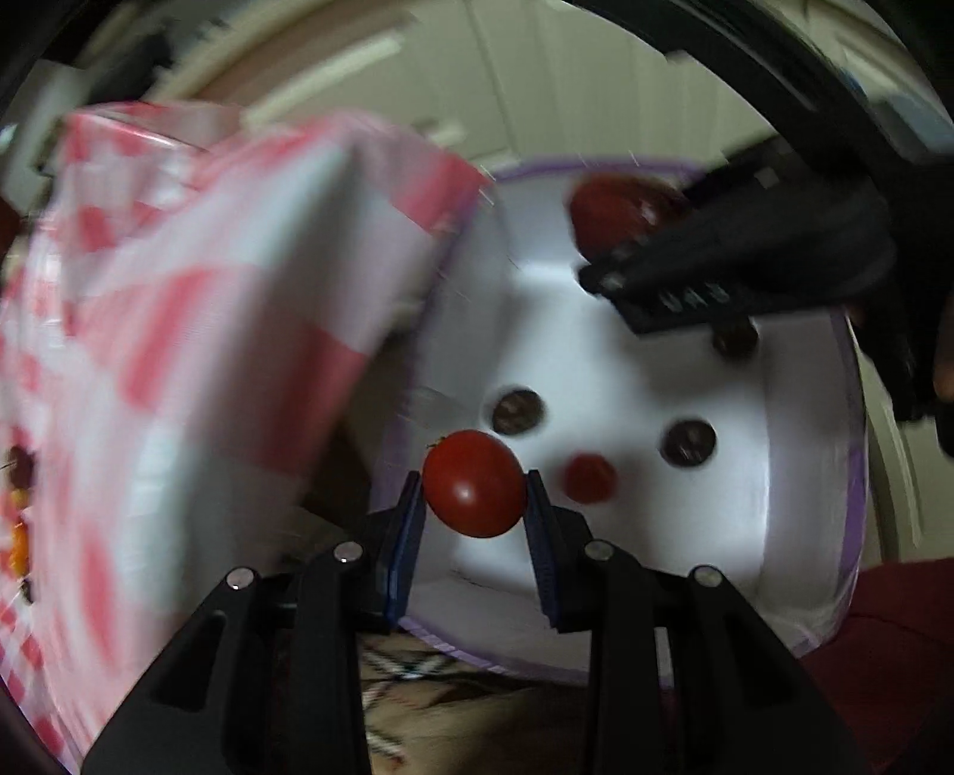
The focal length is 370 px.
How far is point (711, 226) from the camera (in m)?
0.071
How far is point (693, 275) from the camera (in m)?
0.075
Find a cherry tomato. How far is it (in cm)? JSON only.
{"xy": [474, 482], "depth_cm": 10.5}
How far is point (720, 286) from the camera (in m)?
0.072
